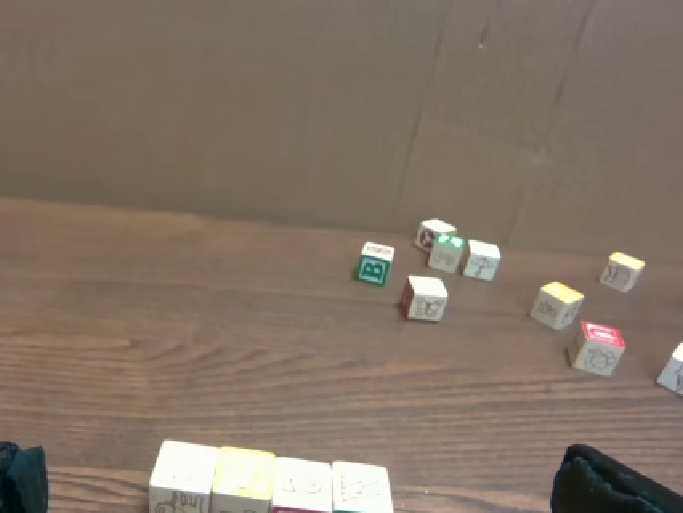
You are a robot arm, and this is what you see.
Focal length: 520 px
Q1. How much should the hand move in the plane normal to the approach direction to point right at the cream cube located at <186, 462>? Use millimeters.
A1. left: 47, down: 124

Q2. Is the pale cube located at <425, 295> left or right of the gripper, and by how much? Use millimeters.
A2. right: 127

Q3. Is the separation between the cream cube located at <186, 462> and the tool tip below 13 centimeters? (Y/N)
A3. N

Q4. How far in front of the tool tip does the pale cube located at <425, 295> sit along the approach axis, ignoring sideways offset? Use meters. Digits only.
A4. 0.334

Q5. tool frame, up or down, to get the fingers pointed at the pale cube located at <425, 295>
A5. down

